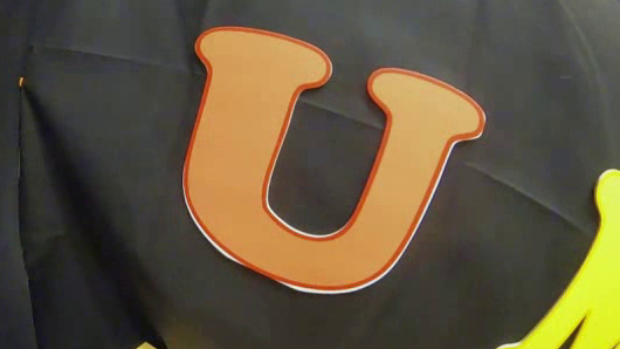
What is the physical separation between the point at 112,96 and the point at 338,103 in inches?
10.70

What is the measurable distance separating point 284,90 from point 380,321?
288 mm

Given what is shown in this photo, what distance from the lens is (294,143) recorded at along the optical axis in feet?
1.24

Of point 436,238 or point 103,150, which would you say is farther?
point 103,150

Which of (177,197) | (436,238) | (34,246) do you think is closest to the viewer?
(436,238)

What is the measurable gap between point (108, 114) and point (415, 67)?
36.2 cm

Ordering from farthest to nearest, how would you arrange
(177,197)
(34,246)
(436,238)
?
1. (34,246)
2. (177,197)
3. (436,238)

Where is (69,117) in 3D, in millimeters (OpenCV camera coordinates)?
(-312, -98, 422)

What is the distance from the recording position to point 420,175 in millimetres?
358

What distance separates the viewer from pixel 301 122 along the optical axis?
0.38 m

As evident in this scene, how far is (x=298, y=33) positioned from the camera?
1.199 ft

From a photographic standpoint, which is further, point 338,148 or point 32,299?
point 32,299

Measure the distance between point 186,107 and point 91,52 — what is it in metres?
0.17

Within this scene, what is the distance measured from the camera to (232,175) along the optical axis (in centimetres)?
39.4

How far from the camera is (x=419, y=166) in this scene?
1.172 ft

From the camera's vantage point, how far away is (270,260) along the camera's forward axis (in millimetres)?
395

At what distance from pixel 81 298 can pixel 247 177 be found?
0.40 m

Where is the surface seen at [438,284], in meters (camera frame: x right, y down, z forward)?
(0.142, 0.117, 0.363)

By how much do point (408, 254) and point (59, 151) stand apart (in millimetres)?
469

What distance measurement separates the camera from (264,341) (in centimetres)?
41.0

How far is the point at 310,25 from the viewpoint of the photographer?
1.187ft

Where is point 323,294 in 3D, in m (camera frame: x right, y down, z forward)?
(0.021, 0.143, 0.388)

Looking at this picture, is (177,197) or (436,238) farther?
(177,197)
